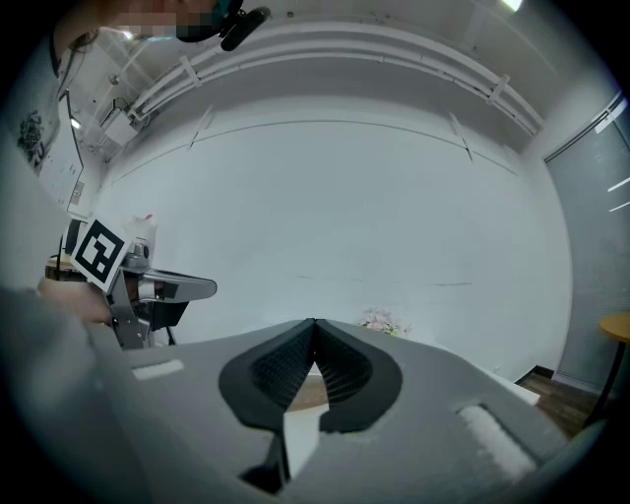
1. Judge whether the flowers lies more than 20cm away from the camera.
Yes
